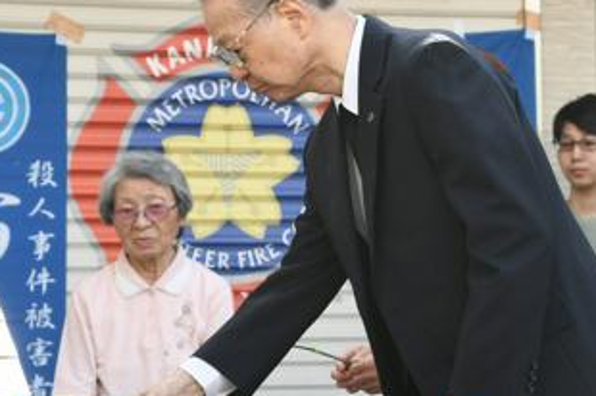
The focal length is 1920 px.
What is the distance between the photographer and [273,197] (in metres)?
9.01

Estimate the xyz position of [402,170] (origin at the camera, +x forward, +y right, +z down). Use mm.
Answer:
(4469, 244, -65)

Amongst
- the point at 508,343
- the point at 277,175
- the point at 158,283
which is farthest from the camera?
the point at 277,175

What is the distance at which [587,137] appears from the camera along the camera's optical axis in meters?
8.77

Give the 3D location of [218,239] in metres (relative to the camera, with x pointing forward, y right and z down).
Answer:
(8.95, -0.37, 0.19)

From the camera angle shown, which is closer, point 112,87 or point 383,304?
point 383,304

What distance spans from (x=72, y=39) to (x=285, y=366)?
1802 millimetres

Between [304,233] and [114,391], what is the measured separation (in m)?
2.51

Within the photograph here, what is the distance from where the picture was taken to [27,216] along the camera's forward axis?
875cm

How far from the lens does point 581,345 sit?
4397 mm

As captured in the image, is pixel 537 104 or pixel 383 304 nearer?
pixel 383 304

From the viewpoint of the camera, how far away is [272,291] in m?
5.19

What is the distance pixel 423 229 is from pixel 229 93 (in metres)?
4.70

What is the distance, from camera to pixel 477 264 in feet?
13.9

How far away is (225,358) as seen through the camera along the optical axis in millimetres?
5125

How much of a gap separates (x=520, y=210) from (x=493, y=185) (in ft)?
0.27

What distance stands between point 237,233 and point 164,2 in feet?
3.70

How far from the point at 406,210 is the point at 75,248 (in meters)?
4.55

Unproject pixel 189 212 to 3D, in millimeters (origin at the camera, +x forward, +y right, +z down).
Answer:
(8477, -478, 64)

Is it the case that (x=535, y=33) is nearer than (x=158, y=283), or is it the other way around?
(x=158, y=283)

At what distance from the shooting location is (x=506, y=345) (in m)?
4.20

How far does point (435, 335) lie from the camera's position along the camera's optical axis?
14.5 ft

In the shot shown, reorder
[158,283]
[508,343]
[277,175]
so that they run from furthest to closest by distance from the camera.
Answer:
[277,175], [158,283], [508,343]
